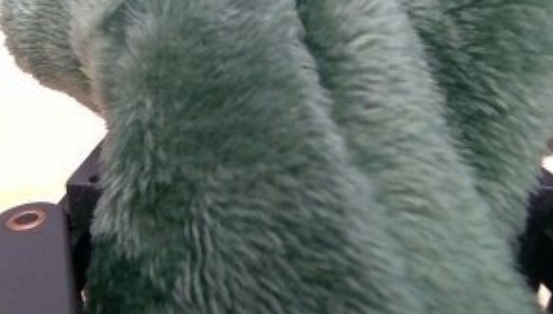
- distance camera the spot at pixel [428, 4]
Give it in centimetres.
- Around 6.8cm.
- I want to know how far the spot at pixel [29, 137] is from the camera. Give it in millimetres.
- The camera is 235mm from the spot at pixel [29, 137].
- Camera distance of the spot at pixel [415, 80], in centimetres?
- 6.5cm.
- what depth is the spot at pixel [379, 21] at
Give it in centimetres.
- 6.5cm, roughly.
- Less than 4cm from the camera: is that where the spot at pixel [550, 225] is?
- No
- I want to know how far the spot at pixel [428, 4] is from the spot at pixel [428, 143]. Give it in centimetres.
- About 2.4cm, straight-line.
